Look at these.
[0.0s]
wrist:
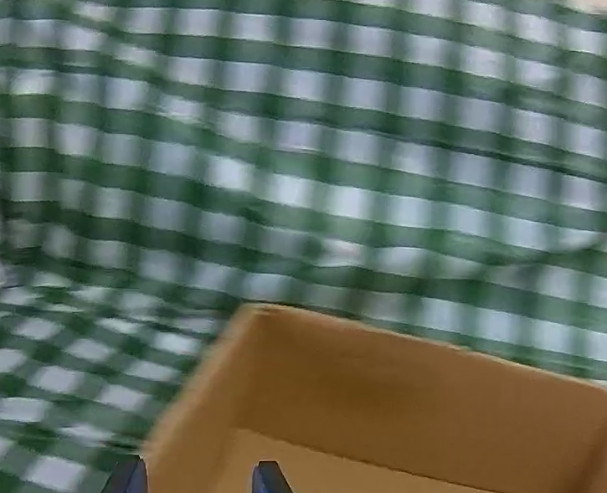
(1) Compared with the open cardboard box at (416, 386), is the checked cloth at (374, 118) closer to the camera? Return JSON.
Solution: {"result": false}
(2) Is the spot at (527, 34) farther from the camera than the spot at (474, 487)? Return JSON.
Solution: {"result": true}
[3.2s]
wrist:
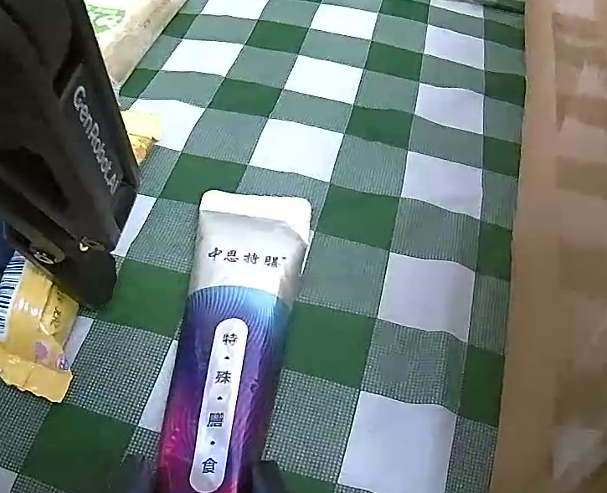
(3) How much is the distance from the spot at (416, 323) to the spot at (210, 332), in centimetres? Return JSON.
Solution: {"result_cm": 8.2}
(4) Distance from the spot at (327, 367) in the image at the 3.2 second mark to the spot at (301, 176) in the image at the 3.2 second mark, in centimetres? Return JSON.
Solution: {"result_cm": 8.6}
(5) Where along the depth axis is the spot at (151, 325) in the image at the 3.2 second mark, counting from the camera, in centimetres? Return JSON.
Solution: {"result_cm": 19.8}
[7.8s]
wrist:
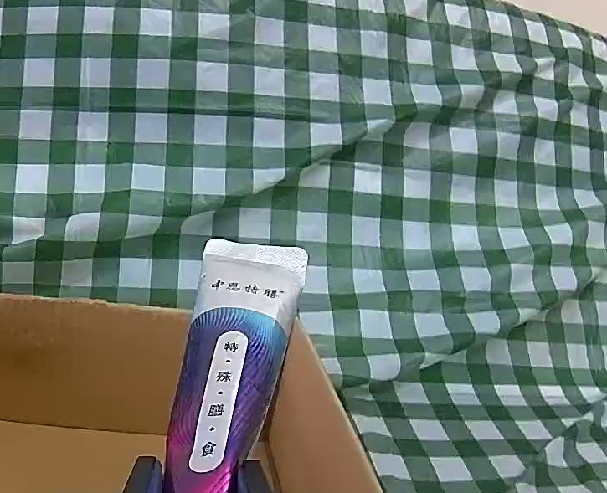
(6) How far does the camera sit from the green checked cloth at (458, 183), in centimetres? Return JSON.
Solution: {"result_cm": 71.5}
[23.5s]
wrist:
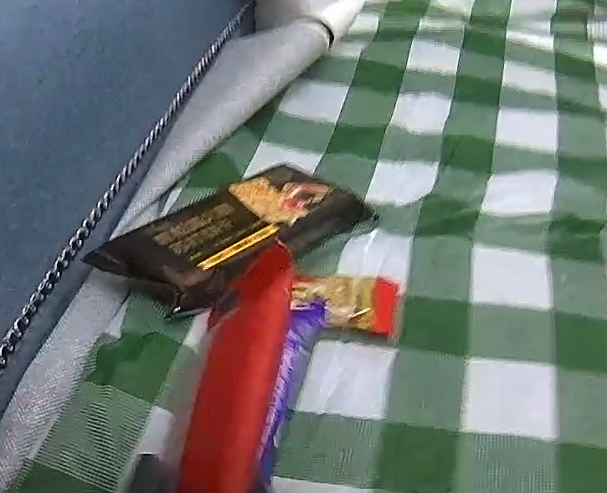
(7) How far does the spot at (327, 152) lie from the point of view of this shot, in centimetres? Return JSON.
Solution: {"result_cm": 31.6}
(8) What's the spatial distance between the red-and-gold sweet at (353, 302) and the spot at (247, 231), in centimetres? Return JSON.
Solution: {"result_cm": 4.8}
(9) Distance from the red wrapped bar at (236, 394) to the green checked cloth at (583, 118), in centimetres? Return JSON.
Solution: {"result_cm": 27.4}
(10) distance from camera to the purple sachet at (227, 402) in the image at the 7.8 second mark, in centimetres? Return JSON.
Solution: {"result_cm": 14.0}
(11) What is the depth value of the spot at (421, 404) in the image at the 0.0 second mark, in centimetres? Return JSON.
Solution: {"result_cm": 41.2}
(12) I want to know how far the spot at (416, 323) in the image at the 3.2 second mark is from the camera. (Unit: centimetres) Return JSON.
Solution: {"result_cm": 20.7}
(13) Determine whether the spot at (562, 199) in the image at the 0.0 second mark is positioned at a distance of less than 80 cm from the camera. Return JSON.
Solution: {"result": true}
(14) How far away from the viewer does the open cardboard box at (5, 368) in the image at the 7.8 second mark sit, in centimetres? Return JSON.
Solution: {"result_cm": 39.8}
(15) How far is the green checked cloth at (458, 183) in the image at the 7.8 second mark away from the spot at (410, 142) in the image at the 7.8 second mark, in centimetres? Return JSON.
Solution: {"result_cm": 7.5}
